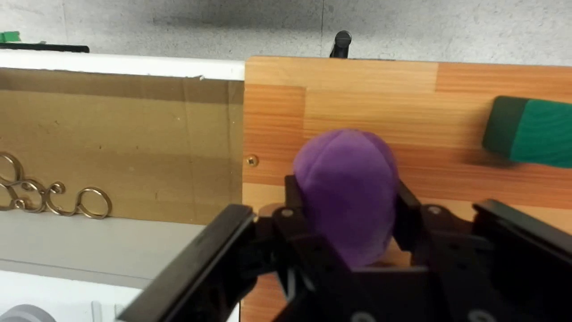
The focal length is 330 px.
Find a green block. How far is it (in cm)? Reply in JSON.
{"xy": [529, 125], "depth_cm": 15.2}
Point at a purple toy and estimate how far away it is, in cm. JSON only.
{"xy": [344, 161], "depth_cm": 15.4}
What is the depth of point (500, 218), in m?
0.114
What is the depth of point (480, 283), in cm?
8.0
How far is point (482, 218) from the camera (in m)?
0.121
